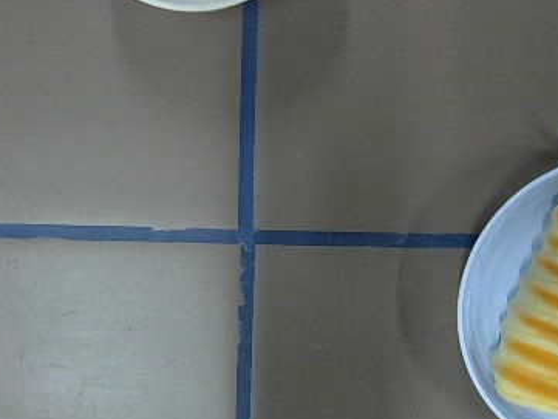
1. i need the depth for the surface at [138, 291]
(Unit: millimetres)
The depth is 475 mm.
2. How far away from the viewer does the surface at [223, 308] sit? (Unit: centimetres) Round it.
Maybe 48 cm.
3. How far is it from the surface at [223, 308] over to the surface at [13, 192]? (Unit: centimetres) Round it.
Approximately 16 cm.
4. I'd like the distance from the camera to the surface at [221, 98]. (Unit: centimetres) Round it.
About 47 cm from the camera.
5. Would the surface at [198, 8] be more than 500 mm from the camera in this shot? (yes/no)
No
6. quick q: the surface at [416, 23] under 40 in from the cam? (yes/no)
Yes
